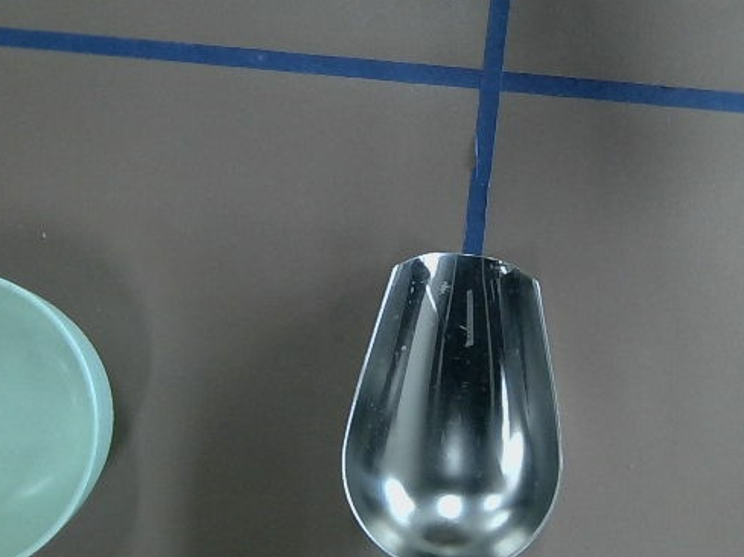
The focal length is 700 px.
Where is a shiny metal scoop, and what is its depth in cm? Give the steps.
Location: (451, 454)
Endpoints: (343, 468), (560, 468)
Apparent size = 560 - 343 = 217 px
Actual size ≈ 9.9 cm
Depth = focal length · actual size / apparent size = 700 · 9.9 / 217 = 31.9 cm
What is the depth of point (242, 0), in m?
0.359
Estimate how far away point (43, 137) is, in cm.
36.1
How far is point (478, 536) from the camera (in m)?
0.316
